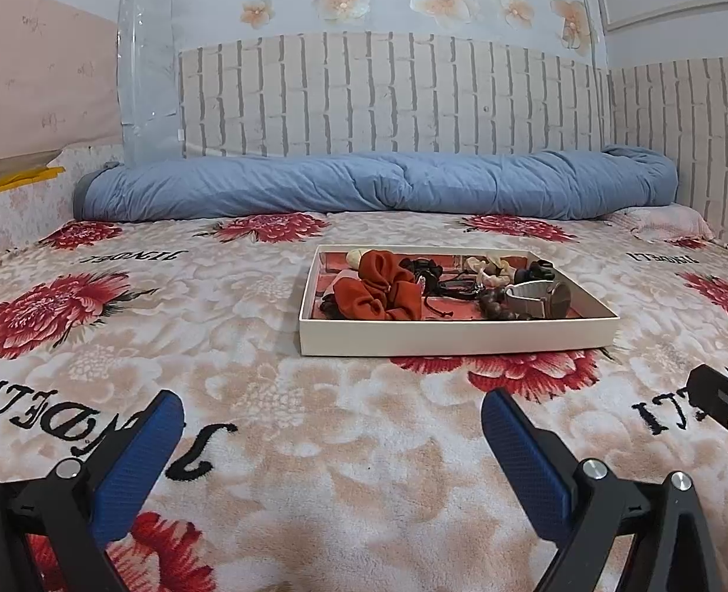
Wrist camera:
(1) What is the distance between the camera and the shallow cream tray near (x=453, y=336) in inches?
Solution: 12.1in.
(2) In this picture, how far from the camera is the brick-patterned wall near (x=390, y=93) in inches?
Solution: 46.8in.
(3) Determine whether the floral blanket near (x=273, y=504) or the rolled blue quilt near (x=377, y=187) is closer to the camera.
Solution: The floral blanket.
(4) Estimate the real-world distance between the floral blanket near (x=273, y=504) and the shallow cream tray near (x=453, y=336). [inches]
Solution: 7.9in.
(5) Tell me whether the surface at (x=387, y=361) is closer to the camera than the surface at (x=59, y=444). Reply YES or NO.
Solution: NO.
